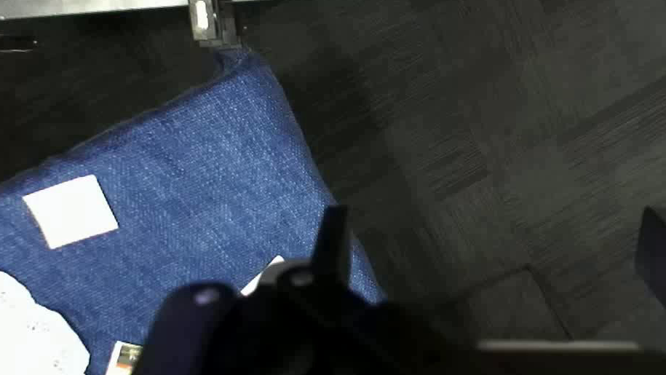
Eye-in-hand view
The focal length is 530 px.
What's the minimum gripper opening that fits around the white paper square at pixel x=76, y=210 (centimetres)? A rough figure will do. 7
